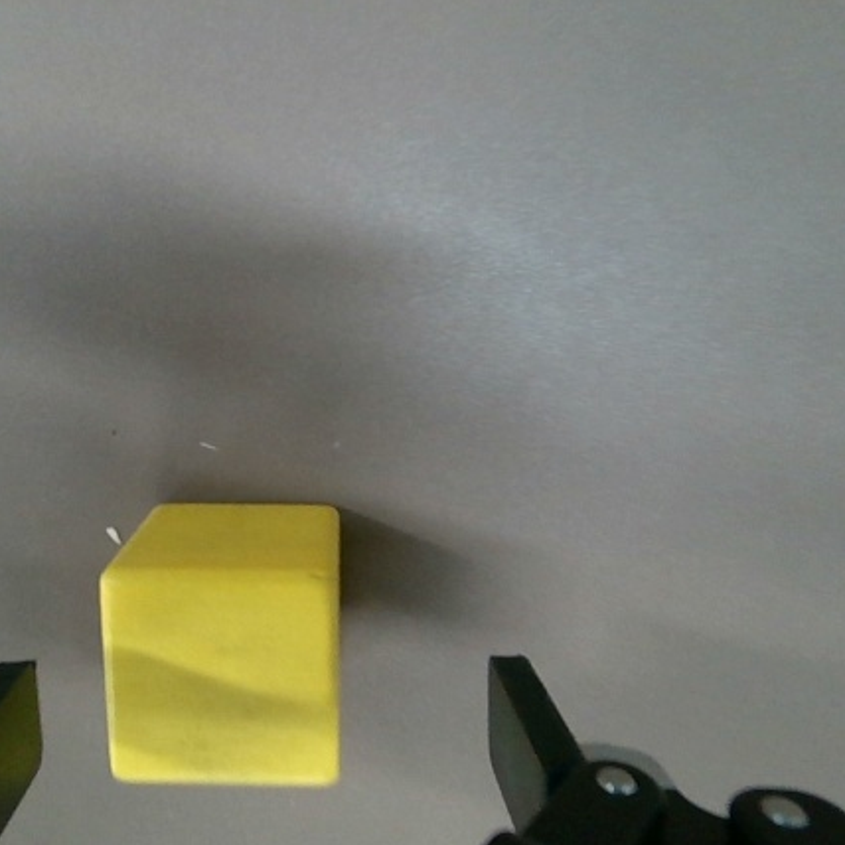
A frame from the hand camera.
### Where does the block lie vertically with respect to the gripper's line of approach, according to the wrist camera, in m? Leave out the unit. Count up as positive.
+0.020

